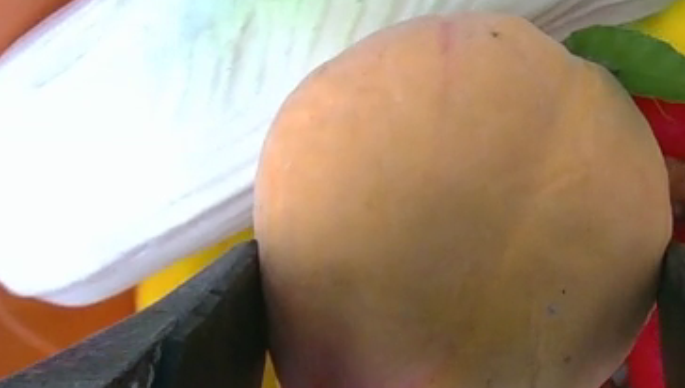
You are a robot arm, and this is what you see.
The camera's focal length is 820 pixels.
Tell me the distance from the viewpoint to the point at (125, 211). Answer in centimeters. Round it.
It's about 20 cm away.

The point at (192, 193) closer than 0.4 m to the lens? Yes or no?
yes

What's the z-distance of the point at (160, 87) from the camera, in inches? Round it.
That's 7 in.

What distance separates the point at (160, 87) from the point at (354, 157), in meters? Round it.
I'd say 0.08 m.

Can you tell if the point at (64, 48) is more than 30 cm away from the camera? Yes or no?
no

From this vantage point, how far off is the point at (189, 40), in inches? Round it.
Close to 7 in.

